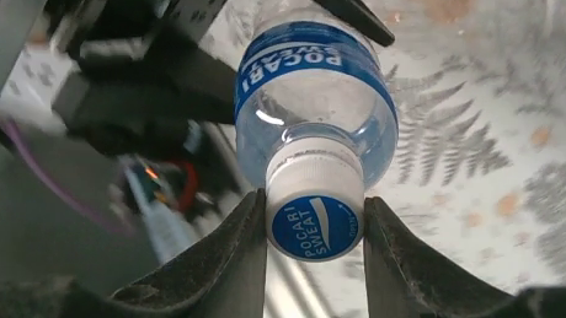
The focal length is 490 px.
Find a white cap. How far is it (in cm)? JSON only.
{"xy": [314, 173], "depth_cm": 13.7}
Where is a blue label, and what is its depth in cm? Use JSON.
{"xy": [316, 228], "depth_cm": 11.0}
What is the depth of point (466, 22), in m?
0.429
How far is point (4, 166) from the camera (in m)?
0.732
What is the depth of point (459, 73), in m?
0.417
